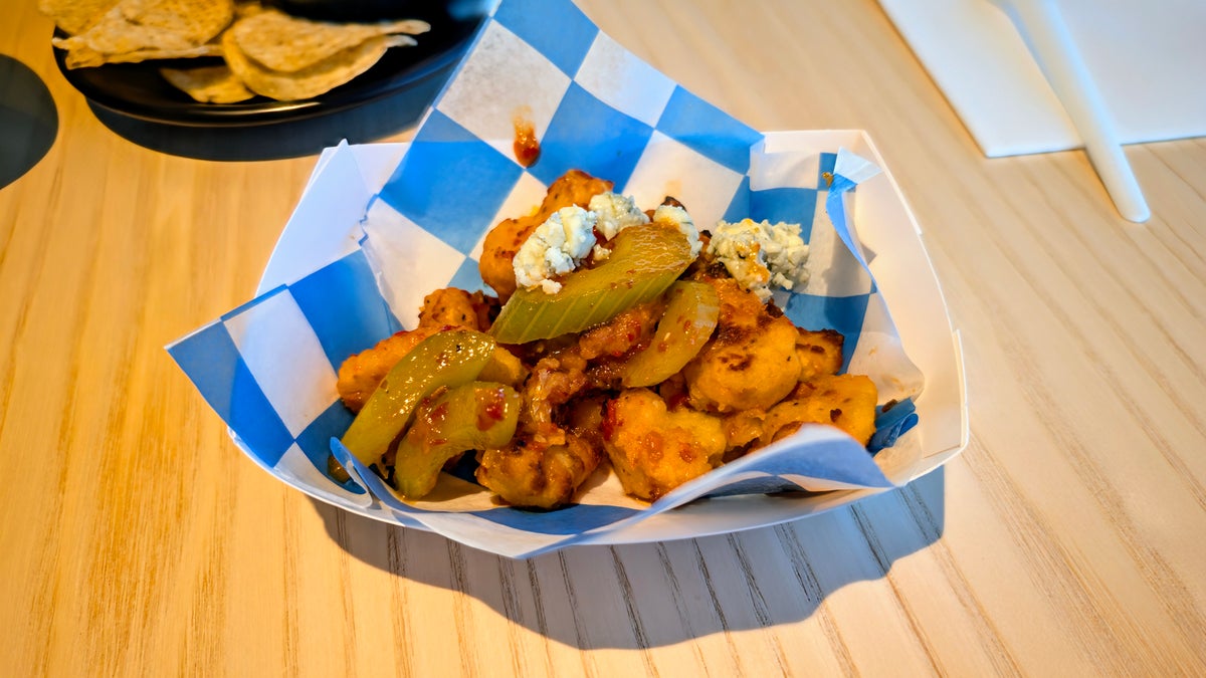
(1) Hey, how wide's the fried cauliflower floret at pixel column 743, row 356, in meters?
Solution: About 0.027 m.
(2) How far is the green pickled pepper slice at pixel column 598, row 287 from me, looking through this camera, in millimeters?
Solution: The green pickled pepper slice at pixel column 598, row 287 sits about 203 mm away.
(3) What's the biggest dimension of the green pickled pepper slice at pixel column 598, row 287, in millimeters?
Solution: Somewhere around 52 mm.
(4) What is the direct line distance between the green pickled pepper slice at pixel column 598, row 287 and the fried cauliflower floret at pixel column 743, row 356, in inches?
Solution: About 1.5 in, straight-line.
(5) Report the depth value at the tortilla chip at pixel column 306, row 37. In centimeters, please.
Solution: It's 29.0 cm away.
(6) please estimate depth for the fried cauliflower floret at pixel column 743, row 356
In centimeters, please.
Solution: 20.0 cm, roughly.
